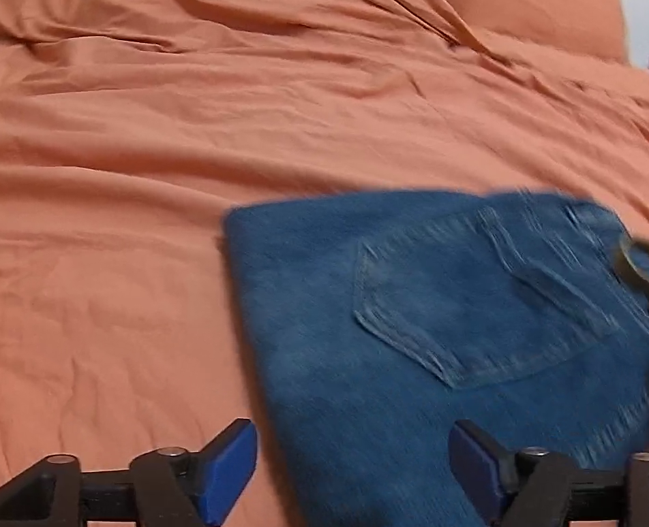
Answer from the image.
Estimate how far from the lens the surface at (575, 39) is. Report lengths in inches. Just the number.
40.5
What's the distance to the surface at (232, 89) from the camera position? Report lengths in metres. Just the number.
0.551
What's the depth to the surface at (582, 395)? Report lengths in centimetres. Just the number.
24.3
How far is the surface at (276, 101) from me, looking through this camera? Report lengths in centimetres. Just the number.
54.9
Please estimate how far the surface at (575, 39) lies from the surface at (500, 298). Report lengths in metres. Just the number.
1.049
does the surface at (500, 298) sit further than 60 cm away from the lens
no
